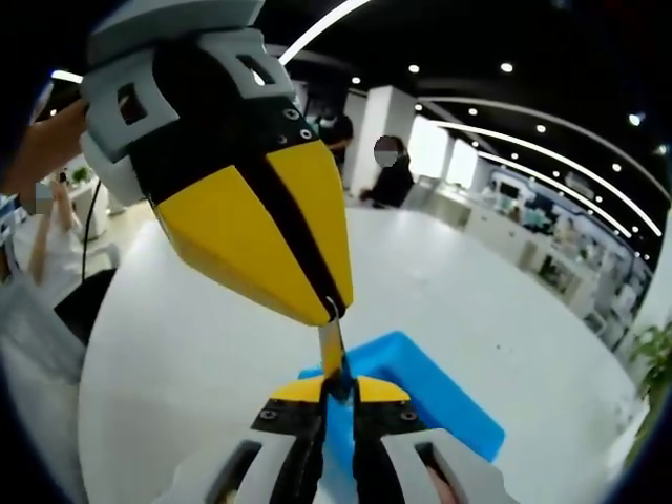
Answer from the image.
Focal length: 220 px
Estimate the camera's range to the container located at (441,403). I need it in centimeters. 18.0cm
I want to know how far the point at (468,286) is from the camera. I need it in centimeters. 47.8cm
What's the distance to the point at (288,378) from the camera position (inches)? 8.5in
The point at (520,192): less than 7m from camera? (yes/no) Yes
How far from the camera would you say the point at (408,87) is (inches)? 102.5in
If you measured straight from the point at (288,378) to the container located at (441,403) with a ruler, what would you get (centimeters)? 16.6cm
